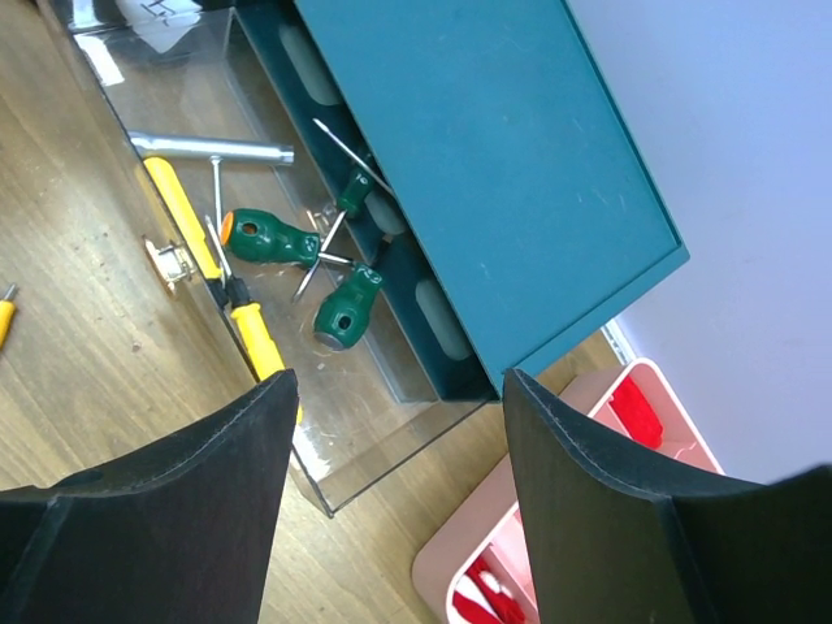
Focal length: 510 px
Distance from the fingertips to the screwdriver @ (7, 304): 32.7 cm.
